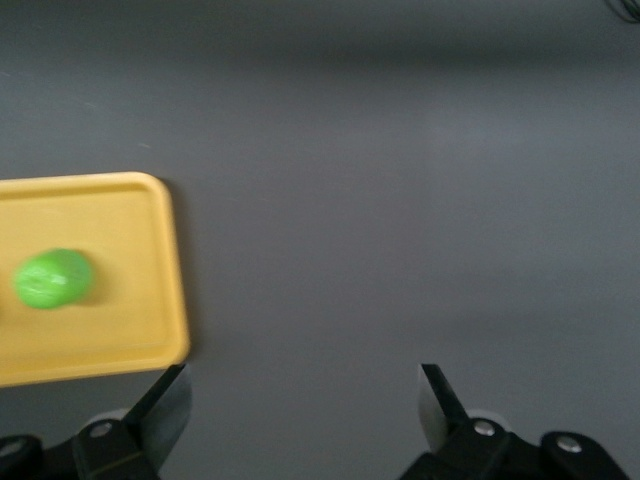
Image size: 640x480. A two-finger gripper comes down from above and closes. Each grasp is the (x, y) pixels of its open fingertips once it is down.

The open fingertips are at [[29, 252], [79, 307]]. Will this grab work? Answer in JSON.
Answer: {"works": true}

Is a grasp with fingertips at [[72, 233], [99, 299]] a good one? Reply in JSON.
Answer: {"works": false, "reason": "misses"}

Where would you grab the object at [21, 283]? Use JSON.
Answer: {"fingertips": [[38, 246], [71, 310]]}

